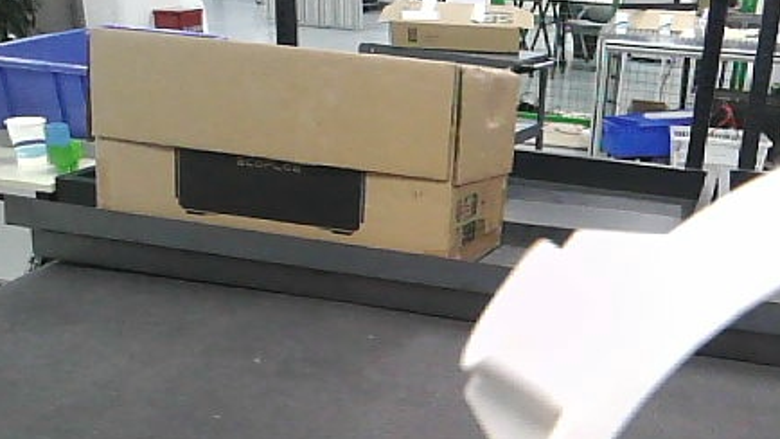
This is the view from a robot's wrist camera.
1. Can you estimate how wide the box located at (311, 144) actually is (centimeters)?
21.3 centimeters
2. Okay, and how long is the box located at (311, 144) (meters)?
0.501 meters
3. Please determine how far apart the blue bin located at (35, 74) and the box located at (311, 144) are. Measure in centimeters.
96.4 centimeters
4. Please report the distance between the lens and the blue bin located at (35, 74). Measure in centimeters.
167.1 centimeters
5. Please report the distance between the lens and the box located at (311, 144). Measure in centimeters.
101.9 centimeters
